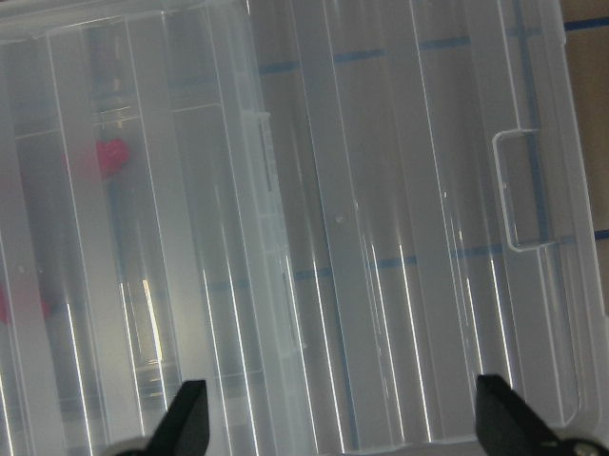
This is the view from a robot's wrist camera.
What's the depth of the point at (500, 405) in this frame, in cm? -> roughly 12.6 centimetres
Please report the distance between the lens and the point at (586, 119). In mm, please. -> roughly 498 millimetres
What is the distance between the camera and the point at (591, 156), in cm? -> roughly 49.9 centimetres
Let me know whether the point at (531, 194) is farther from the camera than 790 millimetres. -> no
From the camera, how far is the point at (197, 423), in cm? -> roughly 13.3 centimetres
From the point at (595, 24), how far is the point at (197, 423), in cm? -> roughly 58.6 centimetres
